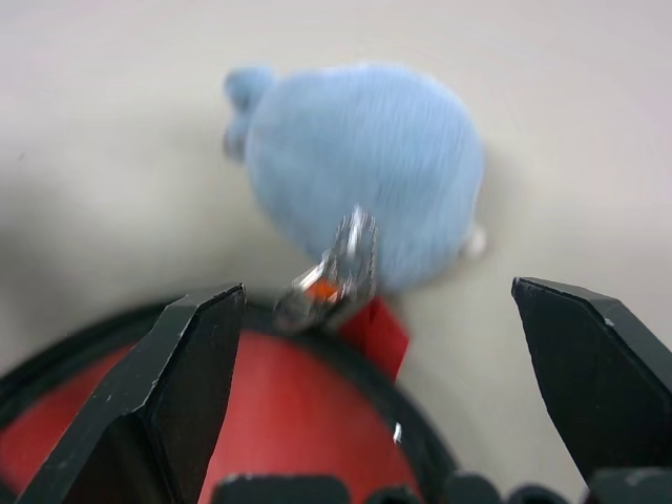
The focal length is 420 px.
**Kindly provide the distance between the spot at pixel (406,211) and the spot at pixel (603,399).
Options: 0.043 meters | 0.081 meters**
0.081 meters

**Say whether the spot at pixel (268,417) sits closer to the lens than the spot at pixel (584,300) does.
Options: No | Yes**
No

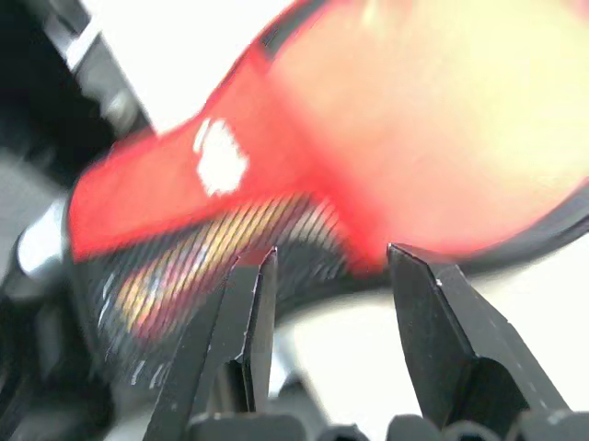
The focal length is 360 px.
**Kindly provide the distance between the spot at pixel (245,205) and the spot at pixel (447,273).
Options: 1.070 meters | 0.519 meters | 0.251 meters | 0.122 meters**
0.122 meters

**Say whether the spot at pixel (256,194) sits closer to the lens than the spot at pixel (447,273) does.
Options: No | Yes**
No

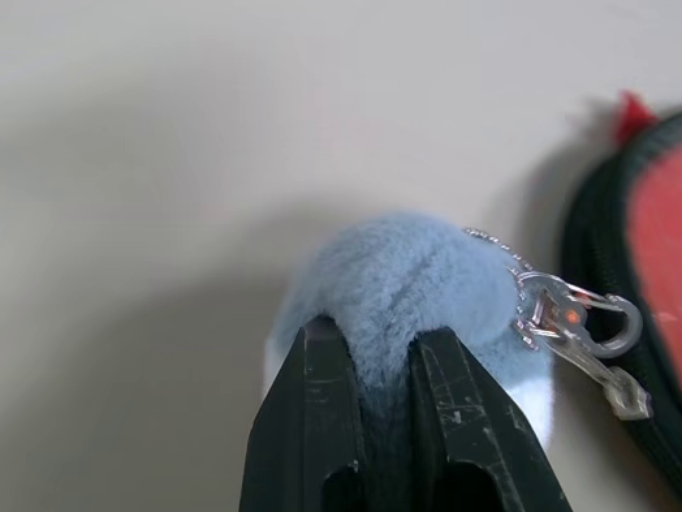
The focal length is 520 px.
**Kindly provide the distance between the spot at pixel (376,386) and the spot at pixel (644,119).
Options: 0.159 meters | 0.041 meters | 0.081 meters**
0.159 meters

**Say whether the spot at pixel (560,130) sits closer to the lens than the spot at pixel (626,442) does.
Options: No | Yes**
No

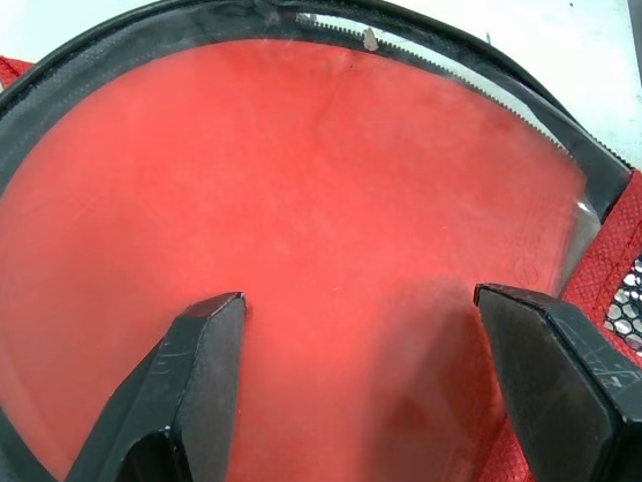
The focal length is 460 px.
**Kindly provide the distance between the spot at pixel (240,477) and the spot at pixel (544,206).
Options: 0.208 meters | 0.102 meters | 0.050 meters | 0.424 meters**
0.102 meters

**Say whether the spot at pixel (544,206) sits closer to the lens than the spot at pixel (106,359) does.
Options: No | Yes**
No

